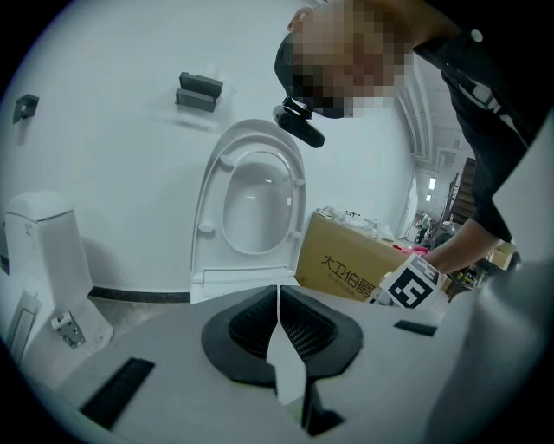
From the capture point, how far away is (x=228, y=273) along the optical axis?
405mm

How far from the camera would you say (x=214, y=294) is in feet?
1.099

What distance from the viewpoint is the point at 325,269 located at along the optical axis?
0.803 metres

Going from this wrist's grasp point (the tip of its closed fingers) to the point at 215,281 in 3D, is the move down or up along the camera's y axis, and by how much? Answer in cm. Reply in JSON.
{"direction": "down", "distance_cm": 13.5}

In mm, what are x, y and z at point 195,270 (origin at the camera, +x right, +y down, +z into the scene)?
(-260, 154, 358)

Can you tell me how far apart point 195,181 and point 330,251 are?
2.816 ft

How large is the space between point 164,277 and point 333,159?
4.494 feet

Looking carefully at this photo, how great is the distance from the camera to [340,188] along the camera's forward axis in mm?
1008

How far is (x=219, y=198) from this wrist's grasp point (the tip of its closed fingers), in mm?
318

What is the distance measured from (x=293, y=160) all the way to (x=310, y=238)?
653 millimetres

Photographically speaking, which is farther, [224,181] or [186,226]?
[186,226]

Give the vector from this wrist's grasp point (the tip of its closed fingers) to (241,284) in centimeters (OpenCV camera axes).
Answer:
(-12.7, 15.6, 29.3)

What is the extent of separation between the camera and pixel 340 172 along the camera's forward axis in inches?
37.01

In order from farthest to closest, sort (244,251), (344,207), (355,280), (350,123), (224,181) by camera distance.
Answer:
(344,207) → (350,123) → (355,280) → (244,251) → (224,181)

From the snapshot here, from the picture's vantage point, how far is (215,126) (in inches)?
18.51

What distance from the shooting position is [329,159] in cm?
84.5

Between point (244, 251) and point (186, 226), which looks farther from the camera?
point (186, 226)

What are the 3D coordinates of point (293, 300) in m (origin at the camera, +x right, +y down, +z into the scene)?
(0.011, 0.057, 0.085)

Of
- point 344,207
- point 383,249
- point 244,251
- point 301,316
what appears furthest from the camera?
point 344,207

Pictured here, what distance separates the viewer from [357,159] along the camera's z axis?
976mm

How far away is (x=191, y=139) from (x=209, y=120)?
0.368 ft

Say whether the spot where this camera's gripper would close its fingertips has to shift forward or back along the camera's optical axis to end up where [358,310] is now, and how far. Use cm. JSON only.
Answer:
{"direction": "back", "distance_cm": 5.0}

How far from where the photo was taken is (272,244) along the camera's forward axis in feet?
1.542

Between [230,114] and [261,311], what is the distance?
70.1cm

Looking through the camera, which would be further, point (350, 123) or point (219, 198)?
point (350, 123)

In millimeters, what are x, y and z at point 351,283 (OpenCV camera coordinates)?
(413, 350, 641)

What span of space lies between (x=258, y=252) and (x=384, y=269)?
1.977 feet
